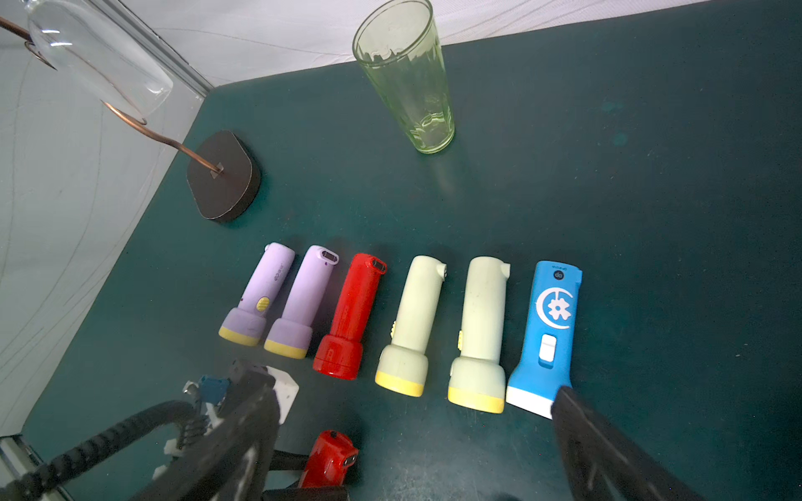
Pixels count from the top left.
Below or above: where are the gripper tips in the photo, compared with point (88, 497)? above
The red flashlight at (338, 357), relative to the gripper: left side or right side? left
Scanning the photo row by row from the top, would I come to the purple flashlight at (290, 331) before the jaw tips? yes
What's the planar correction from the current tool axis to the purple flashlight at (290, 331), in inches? 5 in left, 5 in down
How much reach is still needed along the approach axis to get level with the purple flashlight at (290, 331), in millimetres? about 173 mm
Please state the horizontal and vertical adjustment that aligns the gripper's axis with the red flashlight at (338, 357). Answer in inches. 3 in left, 5 in down
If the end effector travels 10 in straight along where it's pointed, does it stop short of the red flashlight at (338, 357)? no
